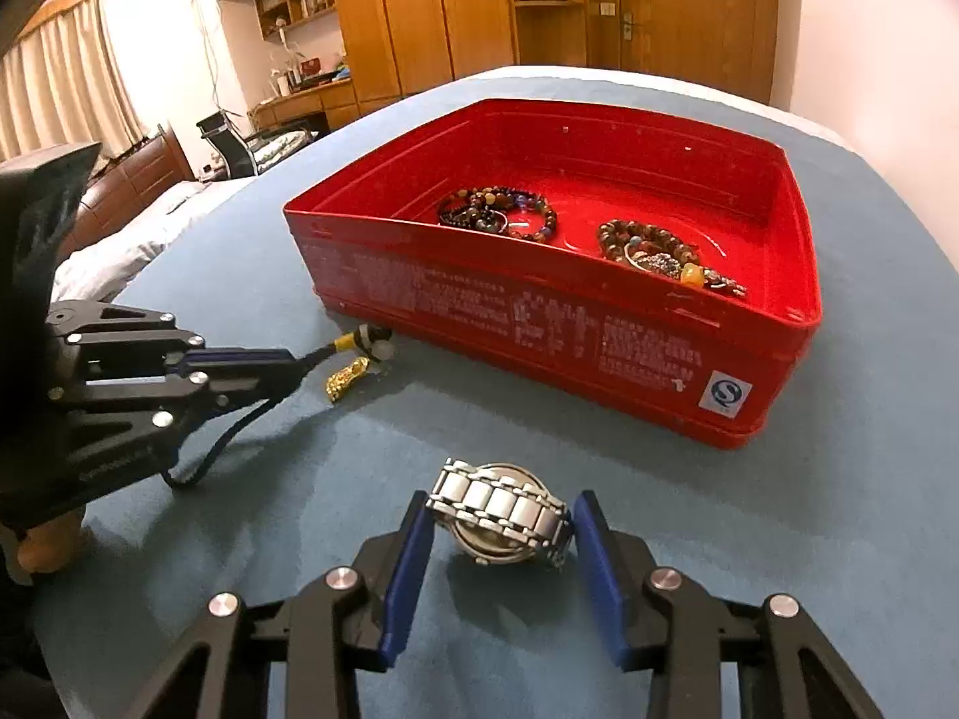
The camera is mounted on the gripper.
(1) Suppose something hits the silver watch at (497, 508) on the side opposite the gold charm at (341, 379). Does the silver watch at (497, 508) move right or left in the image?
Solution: Left
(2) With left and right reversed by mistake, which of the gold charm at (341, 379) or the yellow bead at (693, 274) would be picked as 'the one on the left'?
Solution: The yellow bead
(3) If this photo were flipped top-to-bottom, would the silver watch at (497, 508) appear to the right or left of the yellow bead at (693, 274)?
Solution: Left
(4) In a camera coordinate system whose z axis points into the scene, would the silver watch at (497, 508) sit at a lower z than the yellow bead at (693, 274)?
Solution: Yes
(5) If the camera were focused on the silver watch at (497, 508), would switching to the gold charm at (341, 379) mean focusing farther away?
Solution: Yes
